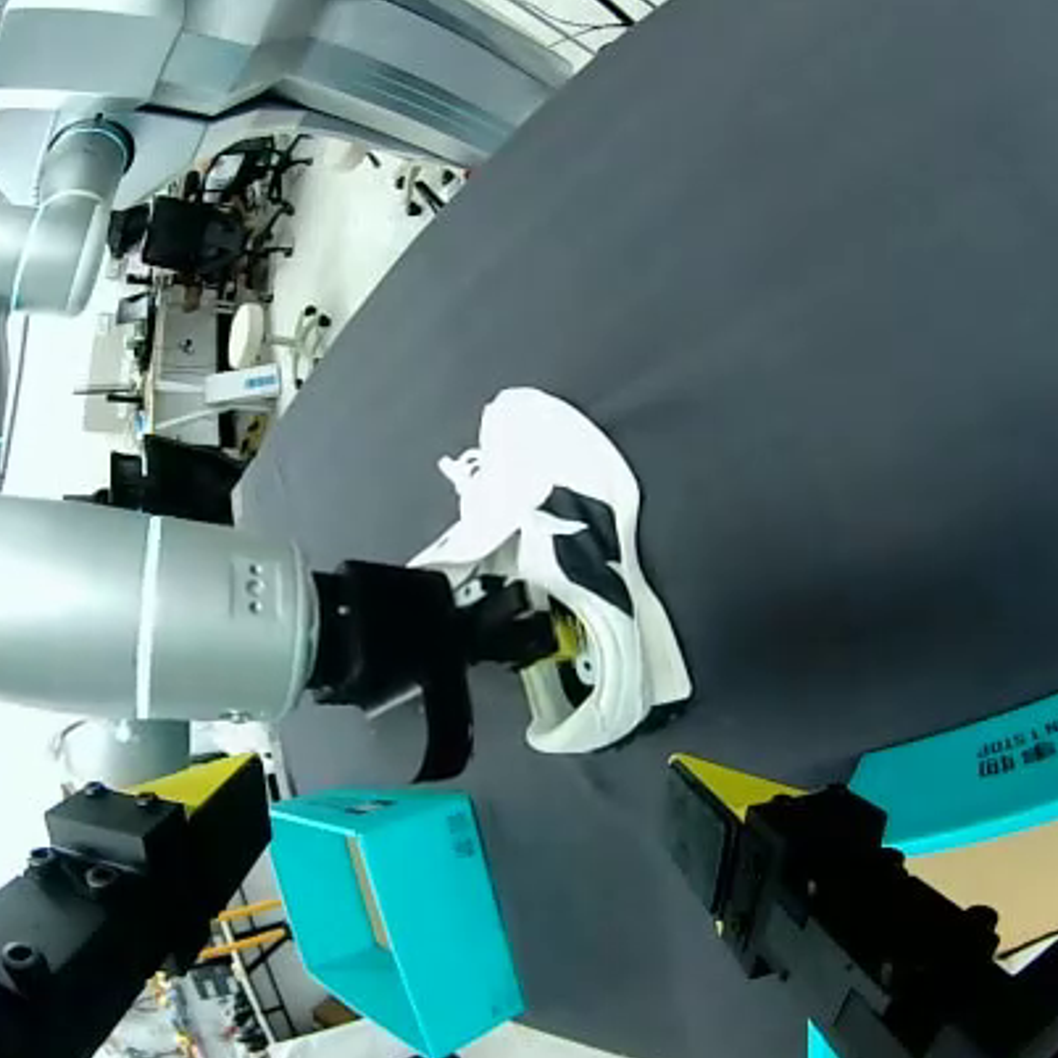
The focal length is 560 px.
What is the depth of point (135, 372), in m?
2.915
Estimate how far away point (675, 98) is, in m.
0.334
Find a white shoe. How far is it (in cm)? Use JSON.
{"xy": [564, 572], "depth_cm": 35.6}
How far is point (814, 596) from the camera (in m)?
0.302
